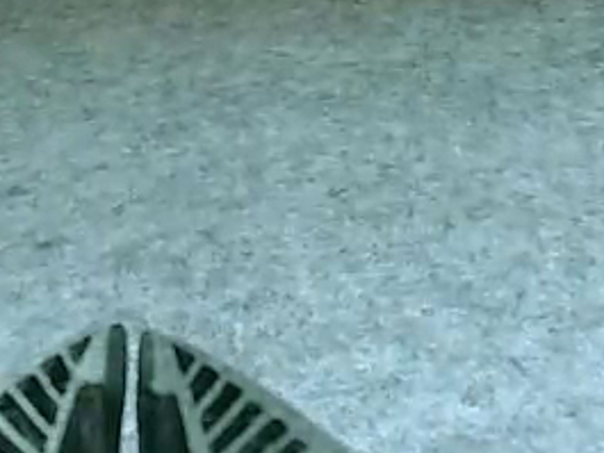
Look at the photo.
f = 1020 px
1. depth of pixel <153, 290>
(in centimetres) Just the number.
27.3
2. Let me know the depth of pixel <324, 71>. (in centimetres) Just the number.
34.0
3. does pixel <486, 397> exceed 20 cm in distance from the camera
yes
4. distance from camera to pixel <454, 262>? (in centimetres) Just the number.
27.6
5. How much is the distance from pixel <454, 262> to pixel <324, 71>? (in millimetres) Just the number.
94
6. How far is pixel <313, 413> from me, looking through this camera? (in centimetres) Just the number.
24.4
